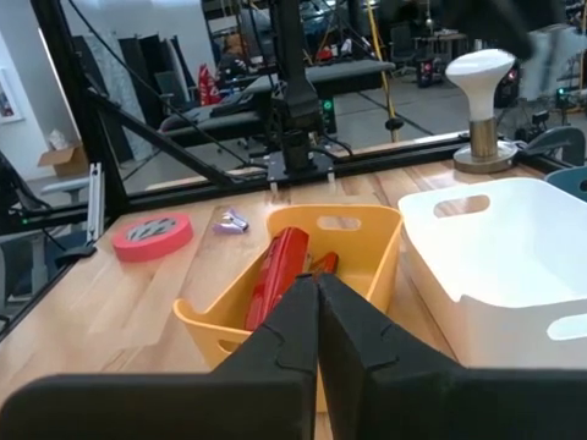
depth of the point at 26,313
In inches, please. Approx. 18.1 inches
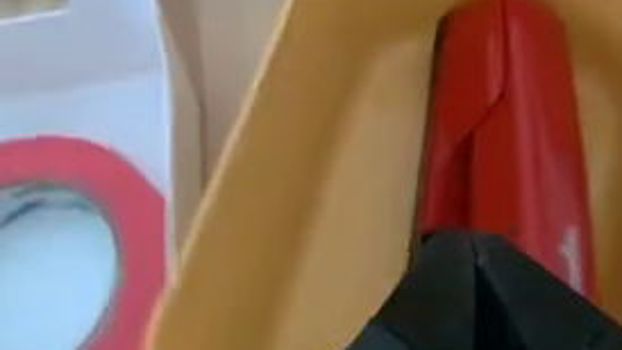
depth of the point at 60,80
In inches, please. Approx. 13.5 inches
